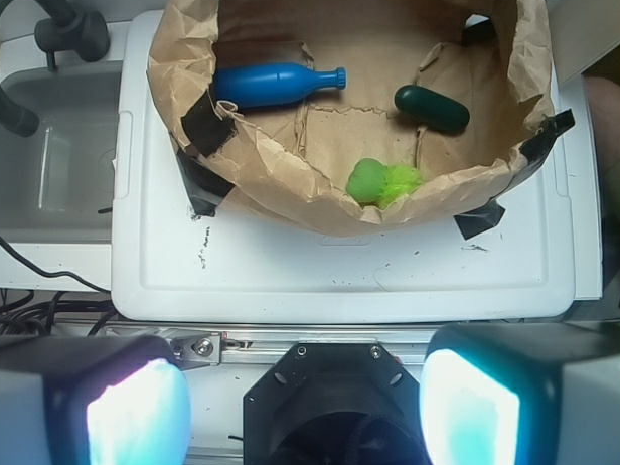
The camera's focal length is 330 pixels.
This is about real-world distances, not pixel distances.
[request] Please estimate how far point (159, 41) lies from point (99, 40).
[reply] approx 16.7 cm
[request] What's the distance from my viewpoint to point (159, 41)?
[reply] 19.8 cm, roughly.
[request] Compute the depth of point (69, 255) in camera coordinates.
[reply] 28.7 cm or so.
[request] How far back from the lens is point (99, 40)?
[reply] The camera is 30.0 cm from point (99, 40).
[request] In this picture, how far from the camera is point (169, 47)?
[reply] 19.8 cm or so.
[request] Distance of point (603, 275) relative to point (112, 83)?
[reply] Estimated: 51.0 cm.
